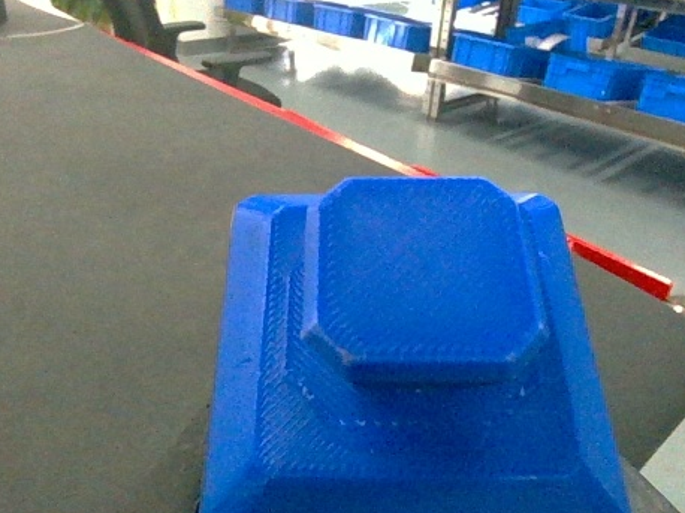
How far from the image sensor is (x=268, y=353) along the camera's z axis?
2.60 inches

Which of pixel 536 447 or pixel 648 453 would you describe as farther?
pixel 648 453

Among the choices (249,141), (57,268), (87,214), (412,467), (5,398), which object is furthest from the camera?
(249,141)

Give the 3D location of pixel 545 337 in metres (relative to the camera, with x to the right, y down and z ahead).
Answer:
(0.021, 0.008, 0.063)

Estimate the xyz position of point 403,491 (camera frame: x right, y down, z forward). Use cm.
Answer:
(0.6, 2.4, 6.2)

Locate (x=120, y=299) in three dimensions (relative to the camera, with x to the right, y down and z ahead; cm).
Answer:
(-17.7, 3.5, 48.0)

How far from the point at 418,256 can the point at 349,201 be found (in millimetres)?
11

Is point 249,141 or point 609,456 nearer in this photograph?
point 609,456

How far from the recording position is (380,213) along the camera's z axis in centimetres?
6.9

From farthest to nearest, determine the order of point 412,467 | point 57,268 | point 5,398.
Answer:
point 57,268 > point 5,398 > point 412,467

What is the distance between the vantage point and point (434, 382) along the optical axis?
0.207ft

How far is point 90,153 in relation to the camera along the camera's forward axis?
0.751 metres

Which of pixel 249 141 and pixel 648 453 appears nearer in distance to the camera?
pixel 648 453

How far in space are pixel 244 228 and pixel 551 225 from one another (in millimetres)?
39

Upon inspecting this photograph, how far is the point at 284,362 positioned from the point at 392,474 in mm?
16

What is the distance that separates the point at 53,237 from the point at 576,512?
58.3 cm

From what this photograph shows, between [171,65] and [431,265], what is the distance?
3.813ft

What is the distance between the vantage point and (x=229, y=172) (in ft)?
2.374

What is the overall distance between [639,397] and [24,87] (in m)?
0.978

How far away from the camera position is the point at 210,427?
67mm

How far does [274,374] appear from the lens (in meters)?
0.065

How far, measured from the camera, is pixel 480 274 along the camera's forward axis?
6.5 cm

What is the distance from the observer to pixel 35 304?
469 millimetres
